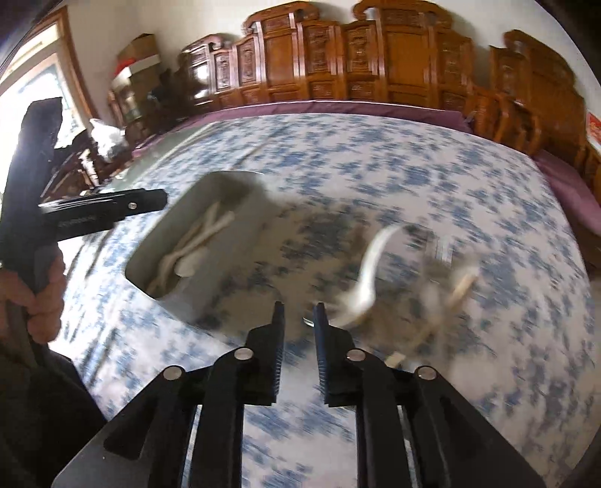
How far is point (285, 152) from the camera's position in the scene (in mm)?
439

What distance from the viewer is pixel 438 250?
0.235m

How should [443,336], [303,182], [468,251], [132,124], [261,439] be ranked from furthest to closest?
[132,124] → [303,182] → [468,251] → [443,336] → [261,439]

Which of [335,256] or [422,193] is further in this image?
[422,193]

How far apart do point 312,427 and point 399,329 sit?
117mm

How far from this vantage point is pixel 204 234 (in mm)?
306

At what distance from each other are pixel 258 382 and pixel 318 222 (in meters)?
0.244

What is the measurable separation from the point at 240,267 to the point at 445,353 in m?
0.240

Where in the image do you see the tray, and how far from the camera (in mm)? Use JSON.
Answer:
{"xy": [222, 262], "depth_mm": 244}

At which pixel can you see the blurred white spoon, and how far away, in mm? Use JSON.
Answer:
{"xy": [366, 277], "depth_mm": 213}

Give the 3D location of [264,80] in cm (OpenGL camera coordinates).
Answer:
(-21.4, 106.8, -113.0)

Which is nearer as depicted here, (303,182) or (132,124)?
(303,182)

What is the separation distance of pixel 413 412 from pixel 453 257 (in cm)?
22.9

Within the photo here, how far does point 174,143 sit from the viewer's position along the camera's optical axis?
0.693m

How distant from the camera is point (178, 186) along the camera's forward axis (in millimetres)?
442

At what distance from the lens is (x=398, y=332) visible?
18.9cm

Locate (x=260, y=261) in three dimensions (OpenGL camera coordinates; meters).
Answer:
(-0.045, -0.009, -0.271)

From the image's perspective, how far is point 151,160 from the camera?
0.644m

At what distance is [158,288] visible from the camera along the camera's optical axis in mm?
268
